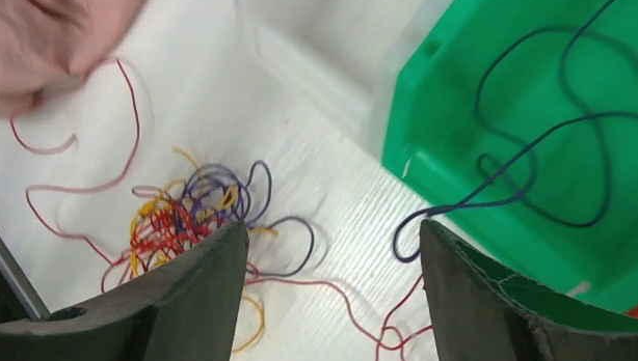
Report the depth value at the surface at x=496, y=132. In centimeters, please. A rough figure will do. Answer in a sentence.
The surface at x=496, y=132 lies at roughly 23cm from the camera.

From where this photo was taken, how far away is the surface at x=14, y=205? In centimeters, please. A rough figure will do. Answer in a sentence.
The surface at x=14, y=205 has a depth from the camera of 44cm.

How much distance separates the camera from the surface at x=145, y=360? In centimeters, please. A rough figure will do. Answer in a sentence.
In camera coordinates, the surface at x=145, y=360 has a depth of 7cm.

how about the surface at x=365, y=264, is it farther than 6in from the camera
yes

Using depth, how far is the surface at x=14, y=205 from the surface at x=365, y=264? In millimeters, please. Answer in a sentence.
distance from the surface at x=14, y=205 to the surface at x=365, y=264 is roughly 369mm

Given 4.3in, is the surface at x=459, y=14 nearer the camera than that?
no

